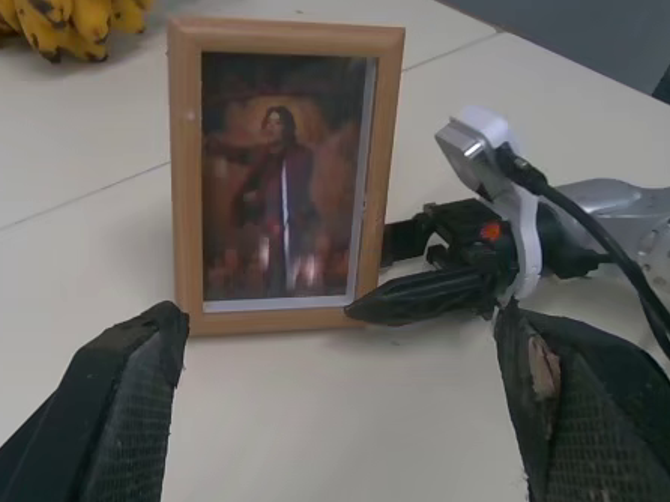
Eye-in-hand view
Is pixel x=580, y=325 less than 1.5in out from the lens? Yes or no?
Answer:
No
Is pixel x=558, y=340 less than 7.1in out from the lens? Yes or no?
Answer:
Yes
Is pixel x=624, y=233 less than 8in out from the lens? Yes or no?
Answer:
No
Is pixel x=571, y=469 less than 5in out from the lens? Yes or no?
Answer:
Yes
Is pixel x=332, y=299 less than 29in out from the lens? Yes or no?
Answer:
Yes
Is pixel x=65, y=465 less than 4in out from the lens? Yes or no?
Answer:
Yes
